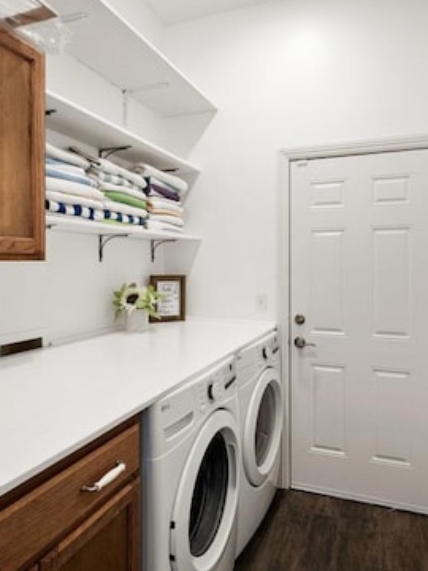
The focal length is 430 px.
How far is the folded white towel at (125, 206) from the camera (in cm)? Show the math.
Opposite edges: (103, 205), (147, 210)
Real size ≈ 20.4 cm
Apparent size = √((147 - 103)² + (210 - 205)²) = 44 px
Depth = focal length · real size / apparent size = 430 · 20.4 / 44 = 199.4 cm
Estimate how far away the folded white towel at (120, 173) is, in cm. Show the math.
Opposite edges: (92, 164), (145, 181)
Real size ≈ 26.4 cm
Apparent size = √((145 - 92)² + (181 - 164)²) = 56 px
Depth = focal length · real size / apparent size = 430 · 26.4 / 56 = 202.7 cm
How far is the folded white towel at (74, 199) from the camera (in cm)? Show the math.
Opposite edges: (45, 194), (104, 206)
Real size ≈ 23.0 cm
Apparent size = √((104 - 45)² + (206 - 194)²) = 60 px
Depth = focal length · real size / apparent size = 430 · 23.0 / 60 = 164.8 cm
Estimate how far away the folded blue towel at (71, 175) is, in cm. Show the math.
Opposite edges: (45, 170), (95, 182)
Real size ≈ 19.6 cm
Apparent size = √((95 - 45)² + (182 - 170)²) = 51 px
Depth = focal length · real size / apparent size = 430 · 19.6 / 51 = 165.3 cm
